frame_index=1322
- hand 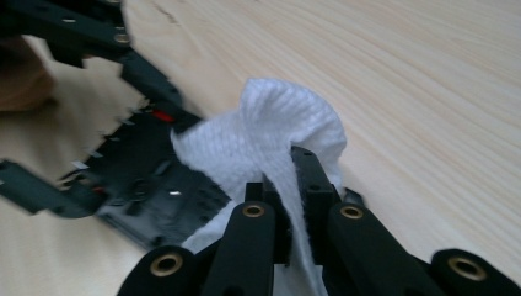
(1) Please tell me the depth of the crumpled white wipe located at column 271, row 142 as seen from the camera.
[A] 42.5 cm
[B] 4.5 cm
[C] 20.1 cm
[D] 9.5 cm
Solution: D
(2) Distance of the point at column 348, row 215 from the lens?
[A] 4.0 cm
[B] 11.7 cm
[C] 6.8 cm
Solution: C
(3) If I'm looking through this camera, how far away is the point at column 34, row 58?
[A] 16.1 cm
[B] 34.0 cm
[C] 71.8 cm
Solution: A
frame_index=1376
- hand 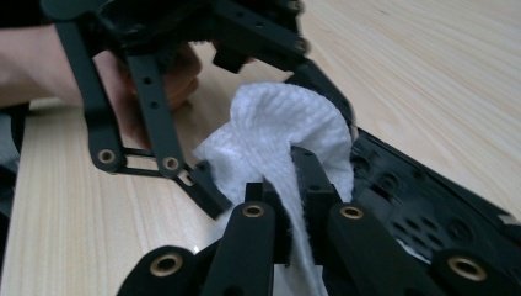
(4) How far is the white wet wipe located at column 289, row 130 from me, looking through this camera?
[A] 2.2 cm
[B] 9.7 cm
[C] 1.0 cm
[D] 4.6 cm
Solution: B
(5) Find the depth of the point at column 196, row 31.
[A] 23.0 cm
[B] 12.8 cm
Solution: B
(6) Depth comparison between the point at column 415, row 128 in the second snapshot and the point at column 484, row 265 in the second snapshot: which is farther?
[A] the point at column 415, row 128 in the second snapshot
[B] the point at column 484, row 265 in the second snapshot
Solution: A
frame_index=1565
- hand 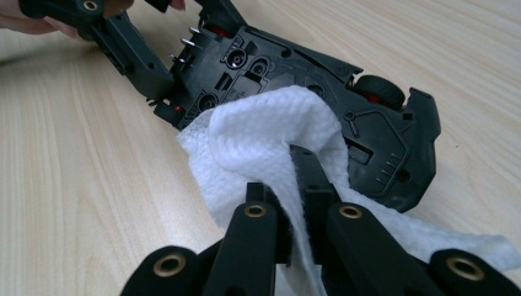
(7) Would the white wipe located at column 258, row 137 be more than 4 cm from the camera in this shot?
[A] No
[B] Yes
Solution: B
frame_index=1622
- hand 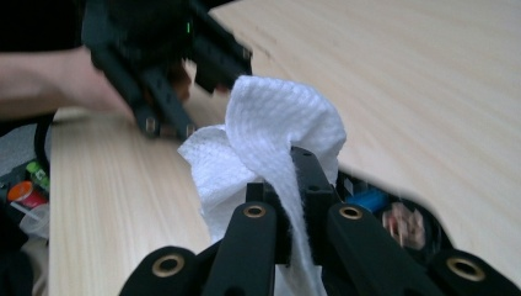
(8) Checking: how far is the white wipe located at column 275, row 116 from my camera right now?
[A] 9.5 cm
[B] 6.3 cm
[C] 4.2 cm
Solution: A
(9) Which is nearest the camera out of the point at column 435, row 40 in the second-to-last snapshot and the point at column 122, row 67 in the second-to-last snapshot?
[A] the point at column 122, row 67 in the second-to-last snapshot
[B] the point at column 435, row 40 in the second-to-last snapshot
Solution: A
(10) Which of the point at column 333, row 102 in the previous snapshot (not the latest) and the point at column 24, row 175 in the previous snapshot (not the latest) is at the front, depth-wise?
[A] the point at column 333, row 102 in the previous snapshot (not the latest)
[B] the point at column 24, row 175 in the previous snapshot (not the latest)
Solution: A
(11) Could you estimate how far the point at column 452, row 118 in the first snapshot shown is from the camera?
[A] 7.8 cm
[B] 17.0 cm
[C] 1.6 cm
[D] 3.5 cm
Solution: B
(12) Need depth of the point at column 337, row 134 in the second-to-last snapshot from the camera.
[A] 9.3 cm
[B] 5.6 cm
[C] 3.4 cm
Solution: A
